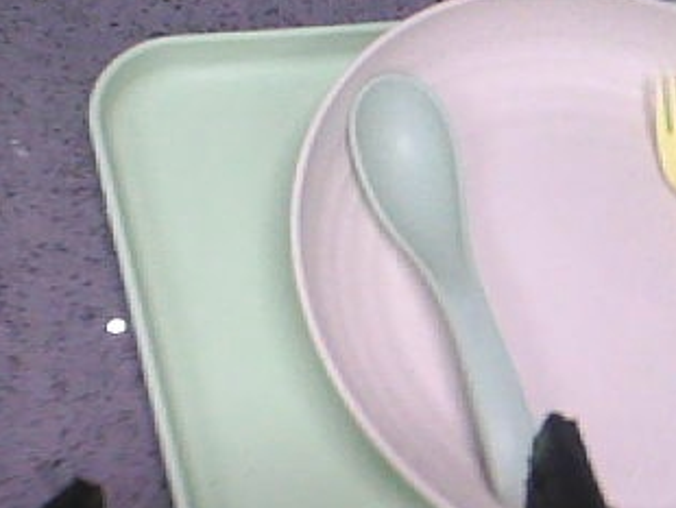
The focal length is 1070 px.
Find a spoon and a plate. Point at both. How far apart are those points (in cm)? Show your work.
Spoon: pixel (400, 134), depth ~ 35.4 cm
Plate: pixel (594, 262), depth ~ 36.9 cm
Offset across the image ~ 8.0 cm
Depth offset = 36.9 - 35.4 = 1.5 cm
Total distance = sqrt(offset across the image**2 + depth offset**2) = sqrt(8.0**2 + 1.5**2) = 8.1 cm
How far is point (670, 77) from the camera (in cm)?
40.1
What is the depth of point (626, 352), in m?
0.356
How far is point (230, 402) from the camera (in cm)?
32.2
